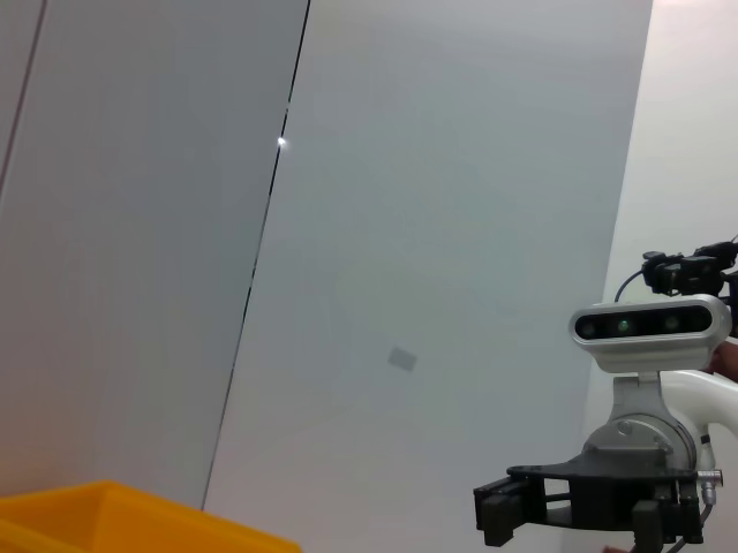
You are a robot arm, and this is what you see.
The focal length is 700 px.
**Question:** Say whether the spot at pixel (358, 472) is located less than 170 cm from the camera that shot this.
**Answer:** Yes

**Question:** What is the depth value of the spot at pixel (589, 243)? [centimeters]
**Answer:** ~76.6 cm

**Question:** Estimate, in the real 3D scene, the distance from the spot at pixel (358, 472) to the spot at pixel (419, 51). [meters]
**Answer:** ~0.492 m

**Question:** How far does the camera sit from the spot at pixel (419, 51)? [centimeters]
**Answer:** ~82.5 cm

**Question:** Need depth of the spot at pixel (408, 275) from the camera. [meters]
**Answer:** ~0.803 m

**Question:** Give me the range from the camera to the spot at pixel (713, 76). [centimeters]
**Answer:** ~136.7 cm

